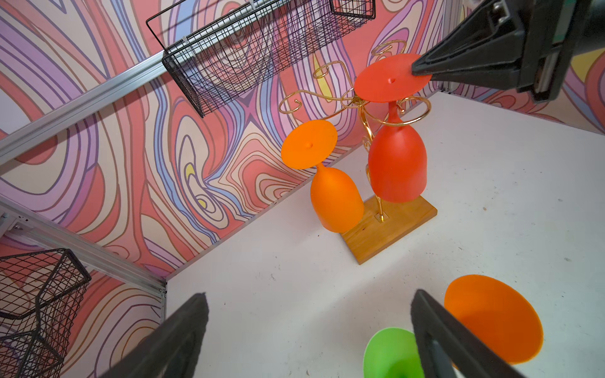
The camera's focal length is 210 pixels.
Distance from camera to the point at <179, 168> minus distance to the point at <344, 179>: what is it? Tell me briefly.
183 mm, approximately.
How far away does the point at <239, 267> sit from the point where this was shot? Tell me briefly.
Roughly 599 mm.
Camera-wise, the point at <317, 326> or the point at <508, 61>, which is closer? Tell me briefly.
The point at <508, 61> is nearer.
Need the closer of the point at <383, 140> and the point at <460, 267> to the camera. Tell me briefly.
The nearer one is the point at <383, 140>.
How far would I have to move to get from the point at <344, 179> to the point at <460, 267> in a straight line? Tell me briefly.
Approximately 290 mm.
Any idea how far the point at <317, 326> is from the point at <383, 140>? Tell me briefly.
approx 374 mm
